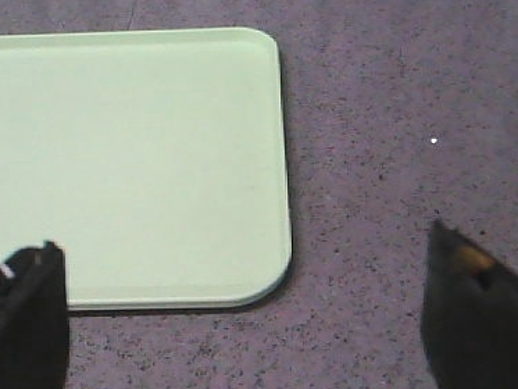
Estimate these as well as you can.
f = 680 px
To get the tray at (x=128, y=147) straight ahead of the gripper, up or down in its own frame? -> down
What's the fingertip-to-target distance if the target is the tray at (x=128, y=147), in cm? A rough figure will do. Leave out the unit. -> 34
